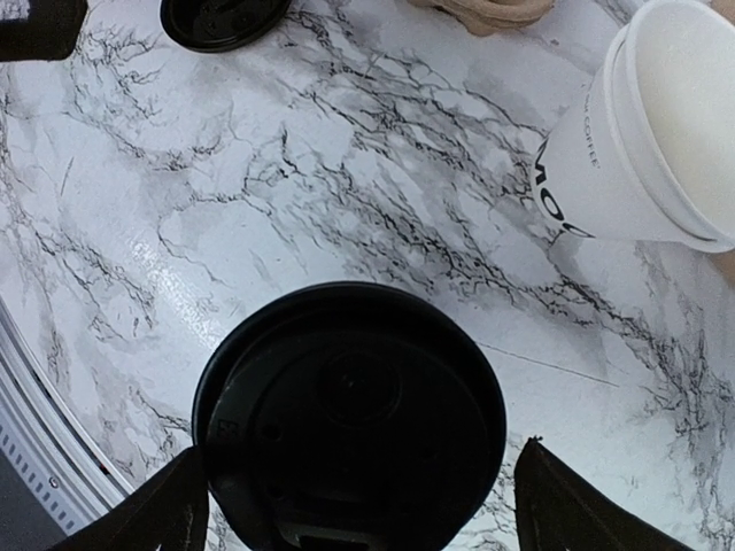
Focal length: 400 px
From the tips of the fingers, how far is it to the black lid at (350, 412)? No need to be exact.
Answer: 2 cm from the fingertips.
